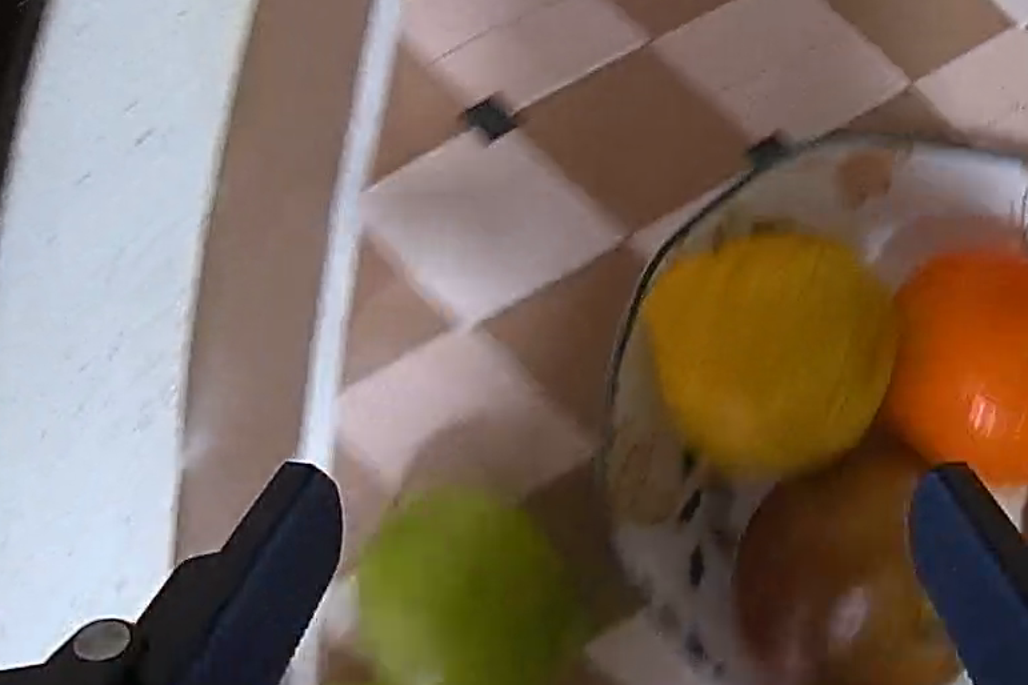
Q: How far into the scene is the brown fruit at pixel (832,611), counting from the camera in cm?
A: Around 15.7 centimeters
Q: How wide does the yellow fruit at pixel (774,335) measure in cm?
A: Around 5.3 centimeters
